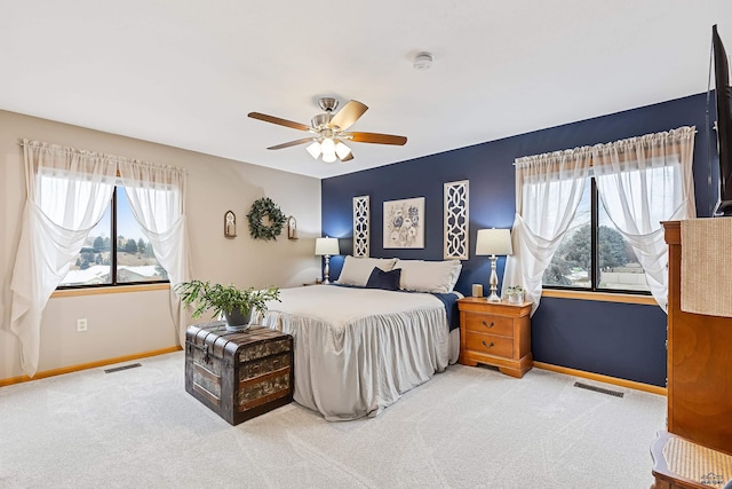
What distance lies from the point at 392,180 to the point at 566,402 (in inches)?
134

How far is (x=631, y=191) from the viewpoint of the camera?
3.17m

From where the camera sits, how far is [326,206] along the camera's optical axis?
6.11 m

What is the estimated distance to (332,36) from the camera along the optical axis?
2098mm

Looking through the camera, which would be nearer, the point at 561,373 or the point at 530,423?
the point at 530,423

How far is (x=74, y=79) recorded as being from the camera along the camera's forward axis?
2.64m

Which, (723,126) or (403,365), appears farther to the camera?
(403,365)

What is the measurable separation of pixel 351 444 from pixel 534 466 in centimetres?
108

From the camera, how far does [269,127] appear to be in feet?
12.0

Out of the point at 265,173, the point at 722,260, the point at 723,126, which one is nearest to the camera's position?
the point at 722,260

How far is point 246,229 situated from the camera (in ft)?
16.6

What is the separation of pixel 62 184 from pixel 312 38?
3.10 m

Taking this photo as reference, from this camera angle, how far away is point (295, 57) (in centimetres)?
233

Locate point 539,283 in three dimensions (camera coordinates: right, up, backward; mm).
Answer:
(1779, -399, -3674)

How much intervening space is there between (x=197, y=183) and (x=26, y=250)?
179 cm

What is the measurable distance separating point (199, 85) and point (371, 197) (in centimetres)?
306

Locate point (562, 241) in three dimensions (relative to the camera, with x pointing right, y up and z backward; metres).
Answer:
(2.00, 0.03, -3.64)

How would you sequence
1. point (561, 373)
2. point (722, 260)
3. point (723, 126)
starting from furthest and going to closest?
point (561, 373) → point (723, 126) → point (722, 260)

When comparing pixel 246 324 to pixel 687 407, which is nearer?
pixel 687 407

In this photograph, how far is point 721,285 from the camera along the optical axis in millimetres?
962

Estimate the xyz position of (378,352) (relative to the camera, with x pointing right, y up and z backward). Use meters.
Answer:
(0.10, -0.85, -2.84)

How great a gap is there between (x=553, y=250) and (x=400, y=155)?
7.22ft

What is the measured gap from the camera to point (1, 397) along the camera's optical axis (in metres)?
2.93
